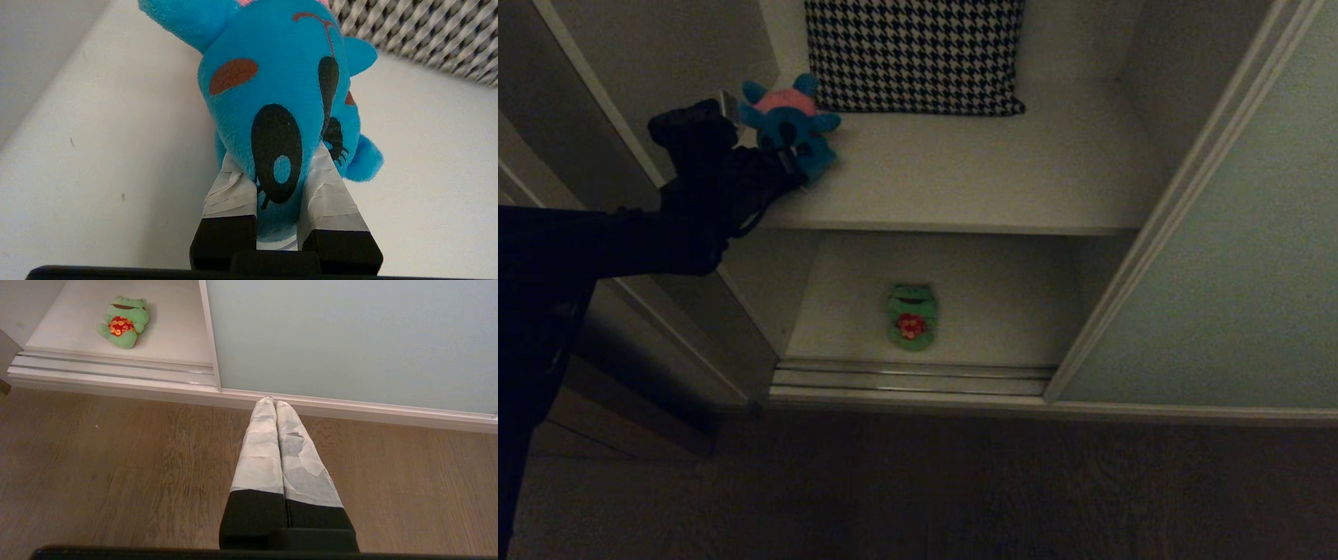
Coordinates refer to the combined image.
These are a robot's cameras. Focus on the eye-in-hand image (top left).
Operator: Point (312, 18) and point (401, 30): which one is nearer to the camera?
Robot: Point (312, 18)
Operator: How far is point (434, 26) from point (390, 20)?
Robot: 6.0 cm
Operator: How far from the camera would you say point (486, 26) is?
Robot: 32.9 cm
